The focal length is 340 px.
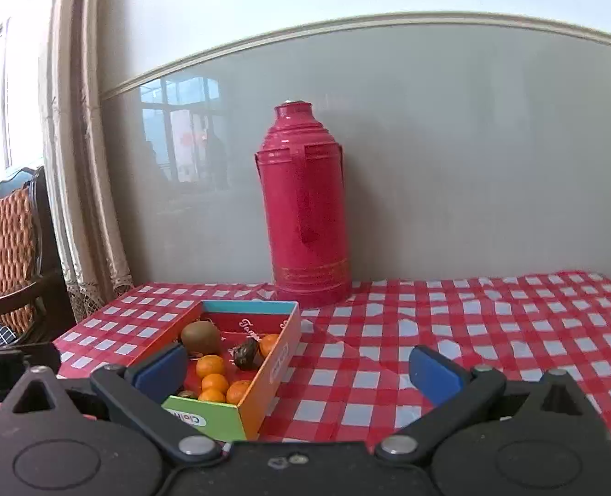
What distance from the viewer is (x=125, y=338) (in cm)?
53.4

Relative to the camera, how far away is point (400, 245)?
2.235 feet

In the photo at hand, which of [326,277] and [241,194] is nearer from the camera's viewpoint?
[326,277]

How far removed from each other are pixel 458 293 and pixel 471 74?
1.405 ft

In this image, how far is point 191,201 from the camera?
0.782 m

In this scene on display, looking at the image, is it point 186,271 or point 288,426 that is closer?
point 288,426

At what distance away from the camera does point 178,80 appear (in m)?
0.714

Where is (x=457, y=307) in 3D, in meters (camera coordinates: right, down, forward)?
(0.250, 0.095, 0.520)

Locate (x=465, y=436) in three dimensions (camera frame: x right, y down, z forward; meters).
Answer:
(0.031, 0.036, 0.054)

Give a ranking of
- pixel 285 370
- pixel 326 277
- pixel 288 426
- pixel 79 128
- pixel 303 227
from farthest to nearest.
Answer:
pixel 79 128
pixel 326 277
pixel 303 227
pixel 285 370
pixel 288 426

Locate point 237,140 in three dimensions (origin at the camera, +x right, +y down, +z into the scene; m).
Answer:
(-0.146, -0.236, 0.715)

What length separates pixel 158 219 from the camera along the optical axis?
821mm

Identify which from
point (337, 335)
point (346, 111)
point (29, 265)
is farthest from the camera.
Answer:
point (29, 265)

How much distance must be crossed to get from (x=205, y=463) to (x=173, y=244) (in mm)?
841

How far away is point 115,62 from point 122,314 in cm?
69.1

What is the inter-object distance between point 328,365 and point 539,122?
61.1cm

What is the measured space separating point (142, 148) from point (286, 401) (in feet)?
2.362

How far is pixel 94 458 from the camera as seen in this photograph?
0.143ft

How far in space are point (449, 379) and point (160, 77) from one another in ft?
2.890

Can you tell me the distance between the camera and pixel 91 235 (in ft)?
2.534

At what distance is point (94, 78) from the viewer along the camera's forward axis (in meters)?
0.695

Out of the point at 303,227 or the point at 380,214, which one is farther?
the point at 380,214

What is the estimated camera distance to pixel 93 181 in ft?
2.462
